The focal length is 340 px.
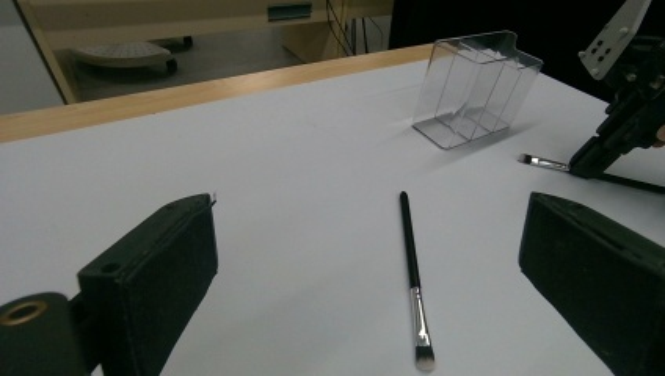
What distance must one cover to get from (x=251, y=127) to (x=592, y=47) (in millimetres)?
352

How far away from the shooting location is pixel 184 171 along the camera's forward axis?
12.30 inches

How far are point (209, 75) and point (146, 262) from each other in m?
1.877

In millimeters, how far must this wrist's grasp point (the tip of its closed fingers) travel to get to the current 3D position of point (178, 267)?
59

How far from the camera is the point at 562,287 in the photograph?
79 millimetres

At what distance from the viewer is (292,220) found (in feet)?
0.926

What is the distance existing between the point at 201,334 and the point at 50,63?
4.426ft

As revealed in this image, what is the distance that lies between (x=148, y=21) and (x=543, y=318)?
1448mm

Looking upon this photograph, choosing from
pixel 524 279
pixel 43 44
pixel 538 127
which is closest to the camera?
pixel 524 279

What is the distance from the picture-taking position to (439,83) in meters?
0.354

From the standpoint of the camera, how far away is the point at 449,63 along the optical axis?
0.335m

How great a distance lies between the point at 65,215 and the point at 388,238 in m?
0.254

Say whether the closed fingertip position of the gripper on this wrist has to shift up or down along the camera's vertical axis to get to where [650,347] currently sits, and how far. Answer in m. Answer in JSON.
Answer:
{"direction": "down", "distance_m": 0.021}

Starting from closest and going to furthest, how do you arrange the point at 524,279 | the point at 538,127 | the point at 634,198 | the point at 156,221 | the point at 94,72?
the point at 156,221, the point at 524,279, the point at 634,198, the point at 538,127, the point at 94,72

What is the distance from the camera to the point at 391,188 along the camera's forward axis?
323 mm

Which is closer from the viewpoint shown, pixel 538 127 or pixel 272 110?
pixel 272 110

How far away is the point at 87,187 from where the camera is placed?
0.939ft

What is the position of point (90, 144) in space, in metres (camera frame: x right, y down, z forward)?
(-0.235, -0.042, 0.327)

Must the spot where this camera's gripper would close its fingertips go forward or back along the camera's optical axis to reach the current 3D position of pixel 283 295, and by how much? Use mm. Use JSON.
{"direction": "forward", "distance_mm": 117}

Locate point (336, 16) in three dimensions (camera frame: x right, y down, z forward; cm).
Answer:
(1.7, -80.6, 159.0)

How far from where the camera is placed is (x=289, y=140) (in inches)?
14.40

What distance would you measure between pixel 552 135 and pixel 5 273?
547 mm

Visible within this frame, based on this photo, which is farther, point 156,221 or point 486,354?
point 486,354

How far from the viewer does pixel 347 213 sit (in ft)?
0.962

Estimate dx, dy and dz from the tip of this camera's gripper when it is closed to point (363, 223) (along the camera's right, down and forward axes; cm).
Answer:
(1.6, 2.2, 17.3)

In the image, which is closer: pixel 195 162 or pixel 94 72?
pixel 195 162

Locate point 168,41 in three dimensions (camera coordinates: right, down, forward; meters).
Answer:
(-0.967, -0.864, 1.991)
